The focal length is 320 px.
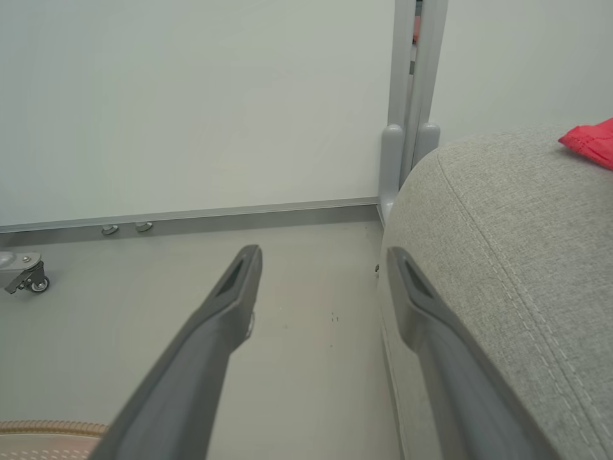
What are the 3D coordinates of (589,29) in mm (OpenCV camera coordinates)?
(440, -312, 449)

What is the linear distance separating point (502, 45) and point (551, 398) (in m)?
0.539

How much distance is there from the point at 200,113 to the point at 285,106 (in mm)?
149

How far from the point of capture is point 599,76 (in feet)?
1.611

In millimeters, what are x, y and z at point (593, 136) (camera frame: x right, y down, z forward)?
(203, -66, 209)

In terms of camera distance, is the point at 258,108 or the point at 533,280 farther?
the point at 258,108

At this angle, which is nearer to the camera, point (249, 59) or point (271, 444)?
point (271, 444)

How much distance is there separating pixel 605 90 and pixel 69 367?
1.018 m

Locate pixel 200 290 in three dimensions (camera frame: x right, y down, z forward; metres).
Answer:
(-0.203, 0.116, 0.604)

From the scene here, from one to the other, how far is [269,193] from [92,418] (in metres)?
0.467

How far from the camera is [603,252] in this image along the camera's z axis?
0.155m

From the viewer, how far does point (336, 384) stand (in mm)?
446

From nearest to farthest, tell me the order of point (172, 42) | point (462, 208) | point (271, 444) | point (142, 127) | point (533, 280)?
1. point (533, 280)
2. point (462, 208)
3. point (271, 444)
4. point (172, 42)
5. point (142, 127)

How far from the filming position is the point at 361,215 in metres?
0.732

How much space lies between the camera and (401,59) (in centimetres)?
49.4

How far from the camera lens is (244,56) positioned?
19.22 inches

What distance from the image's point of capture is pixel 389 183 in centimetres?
61.7

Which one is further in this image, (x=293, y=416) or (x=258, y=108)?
(x=258, y=108)

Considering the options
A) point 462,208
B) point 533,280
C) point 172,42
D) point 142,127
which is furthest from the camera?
point 142,127

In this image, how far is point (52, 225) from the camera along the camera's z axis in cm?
69.9

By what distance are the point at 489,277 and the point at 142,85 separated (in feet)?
1.872

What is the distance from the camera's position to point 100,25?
45.6 centimetres

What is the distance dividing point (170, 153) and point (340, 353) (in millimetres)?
469
